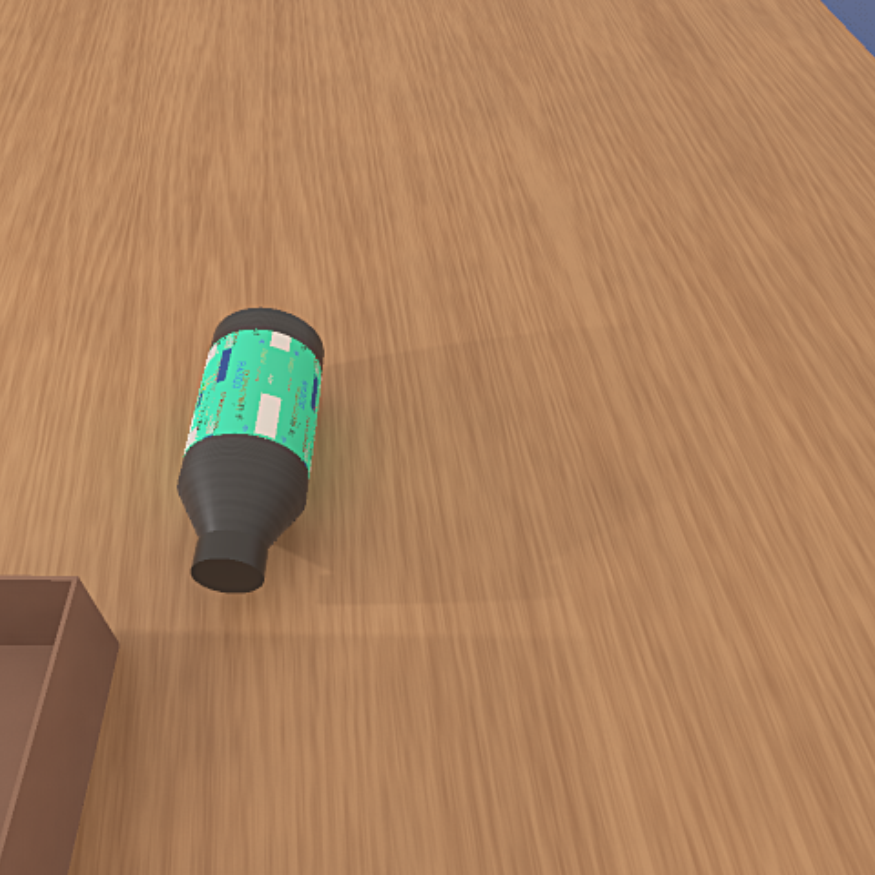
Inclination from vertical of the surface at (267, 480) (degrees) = 45
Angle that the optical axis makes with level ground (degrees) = 52
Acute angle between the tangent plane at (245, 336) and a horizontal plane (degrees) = 12
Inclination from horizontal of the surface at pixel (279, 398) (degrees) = 31
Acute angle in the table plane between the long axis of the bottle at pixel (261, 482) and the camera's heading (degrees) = 4
